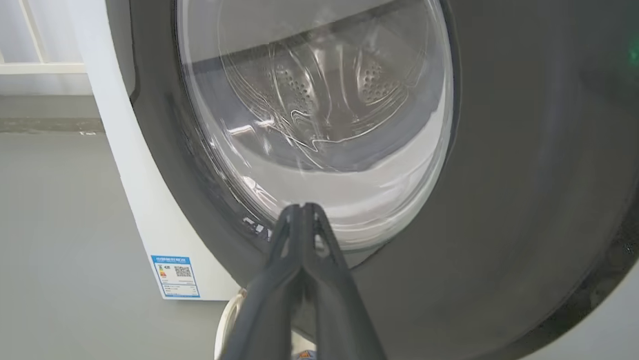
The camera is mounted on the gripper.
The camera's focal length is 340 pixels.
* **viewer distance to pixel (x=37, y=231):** 80.2 centimetres
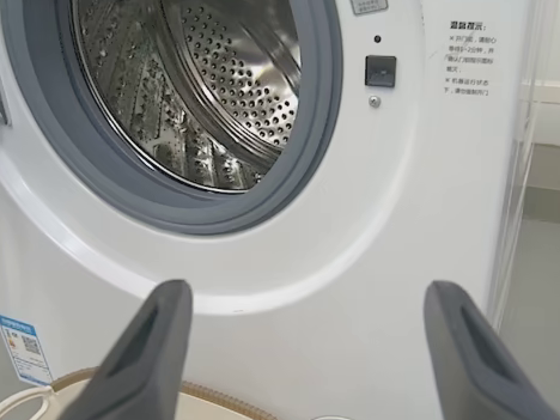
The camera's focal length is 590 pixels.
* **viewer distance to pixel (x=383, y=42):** 39.7 centimetres
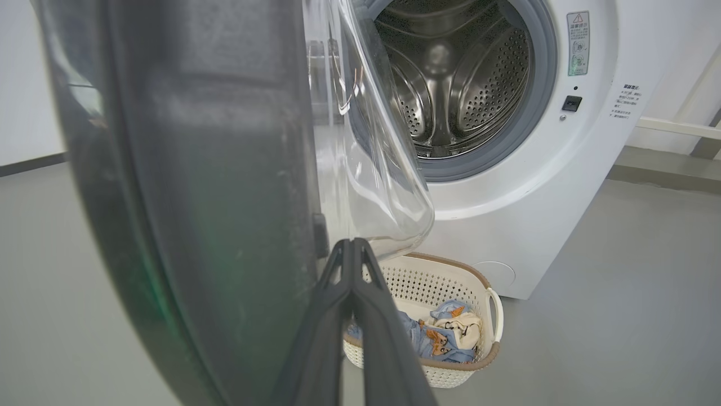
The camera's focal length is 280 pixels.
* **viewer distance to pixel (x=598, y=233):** 83.4 centimetres
